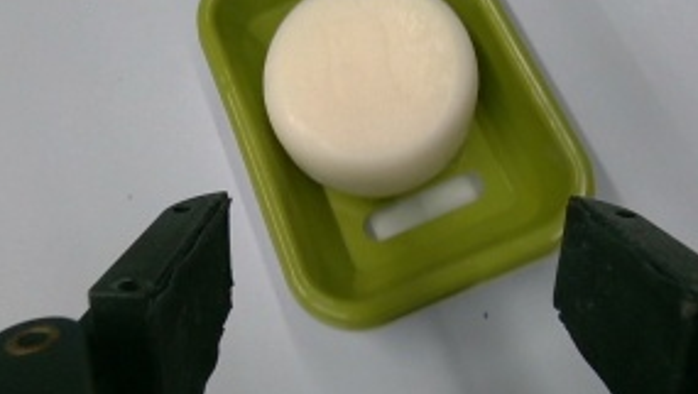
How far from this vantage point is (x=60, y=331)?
2.62 inches

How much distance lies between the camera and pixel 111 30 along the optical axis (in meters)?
0.225

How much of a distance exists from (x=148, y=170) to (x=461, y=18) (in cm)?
13.0

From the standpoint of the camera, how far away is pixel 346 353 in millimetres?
182

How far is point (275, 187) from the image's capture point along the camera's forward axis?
16.0 cm

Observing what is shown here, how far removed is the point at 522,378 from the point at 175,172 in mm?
145

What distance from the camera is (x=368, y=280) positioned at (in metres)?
0.172

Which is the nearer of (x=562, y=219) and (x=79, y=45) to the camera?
(x=562, y=219)

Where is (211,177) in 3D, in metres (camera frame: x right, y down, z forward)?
(-0.052, -0.007, 0.202)

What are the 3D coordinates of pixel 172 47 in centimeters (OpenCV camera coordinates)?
(-7.3, -6.2, 21.8)

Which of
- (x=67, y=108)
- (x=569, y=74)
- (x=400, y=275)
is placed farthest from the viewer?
(x=67, y=108)

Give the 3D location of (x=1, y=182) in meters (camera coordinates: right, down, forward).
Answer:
(-0.143, -0.006, 0.216)

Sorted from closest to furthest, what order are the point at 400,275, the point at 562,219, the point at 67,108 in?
the point at 562,219 → the point at 400,275 → the point at 67,108

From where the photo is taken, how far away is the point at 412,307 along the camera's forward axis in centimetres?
15.0

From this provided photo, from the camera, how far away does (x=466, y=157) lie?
18.3 cm

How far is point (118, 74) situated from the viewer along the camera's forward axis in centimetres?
21.9

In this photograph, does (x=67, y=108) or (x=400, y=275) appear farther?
(x=67, y=108)

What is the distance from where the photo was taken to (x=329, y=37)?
0.157 m

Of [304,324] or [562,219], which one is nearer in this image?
[562,219]

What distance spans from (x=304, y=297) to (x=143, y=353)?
86 millimetres

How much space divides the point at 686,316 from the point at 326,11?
0.127 m

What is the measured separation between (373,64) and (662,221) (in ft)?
0.361

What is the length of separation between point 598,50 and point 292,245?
13.2cm
